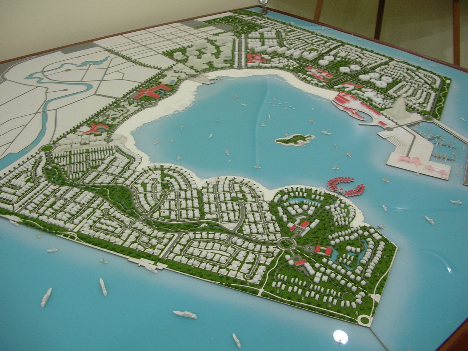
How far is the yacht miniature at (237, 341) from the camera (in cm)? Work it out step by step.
Endpoints: (232, 333), (240, 348)
Real size ≈ 3.6 cm
Size in pixels = √((240 − 232)² + (348 − 333)²) = 17 px
Focal length ≈ 470 px
Distance from the camera = focal length × real size / size in pixels = 470 × 3.6 / 17 = 99.5 cm
